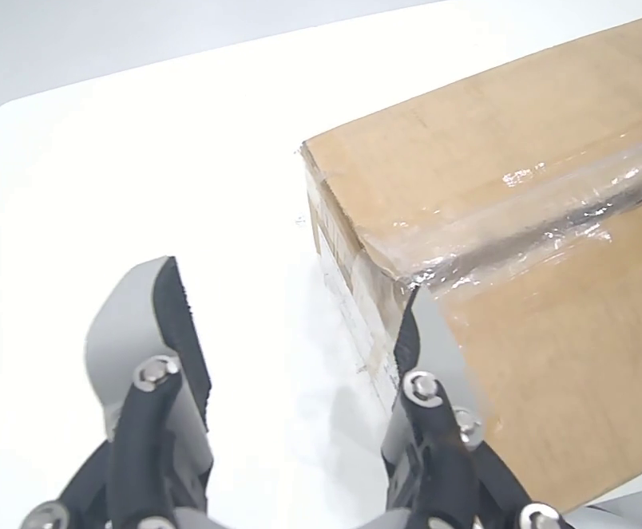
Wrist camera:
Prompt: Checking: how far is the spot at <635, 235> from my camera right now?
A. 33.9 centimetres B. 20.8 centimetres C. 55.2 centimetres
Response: B

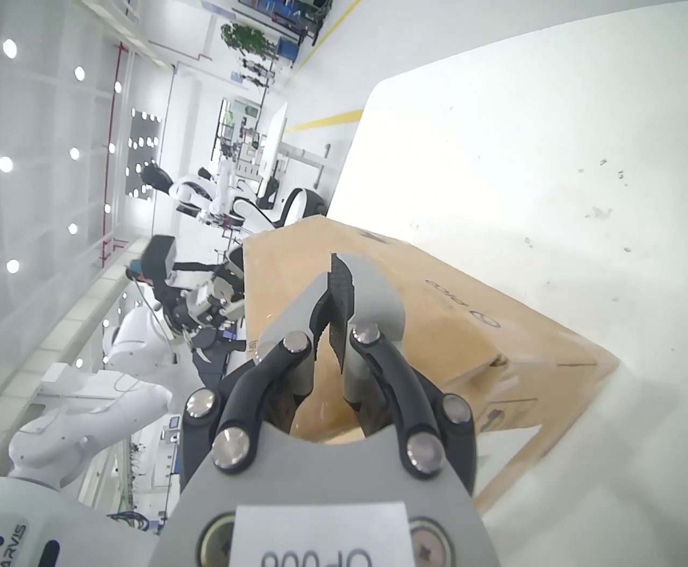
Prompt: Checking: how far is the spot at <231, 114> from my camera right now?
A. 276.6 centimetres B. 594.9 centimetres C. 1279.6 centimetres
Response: B

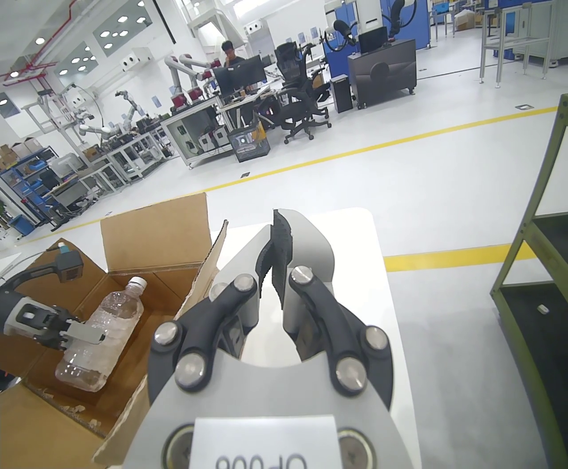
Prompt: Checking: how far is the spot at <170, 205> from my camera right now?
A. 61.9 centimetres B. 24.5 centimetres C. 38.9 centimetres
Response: C

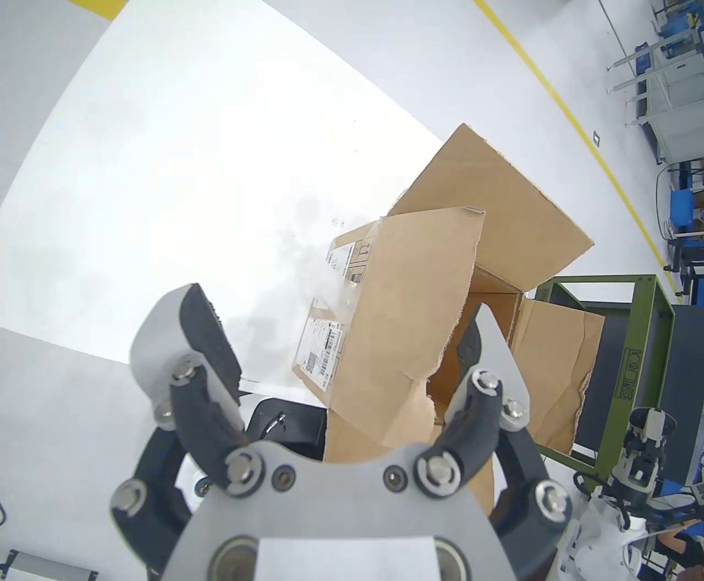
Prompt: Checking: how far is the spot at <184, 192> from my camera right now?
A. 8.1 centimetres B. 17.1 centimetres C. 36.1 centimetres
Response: C

